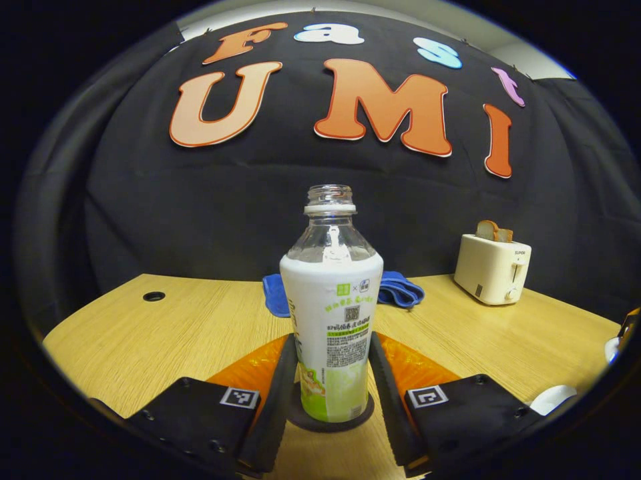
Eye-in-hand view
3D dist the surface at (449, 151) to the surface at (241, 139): 50.9 centimeters
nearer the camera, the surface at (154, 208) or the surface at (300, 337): the surface at (300, 337)
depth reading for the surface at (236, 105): 36.5 centimeters
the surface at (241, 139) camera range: 39.0 centimeters
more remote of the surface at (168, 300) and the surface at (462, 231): the surface at (462, 231)
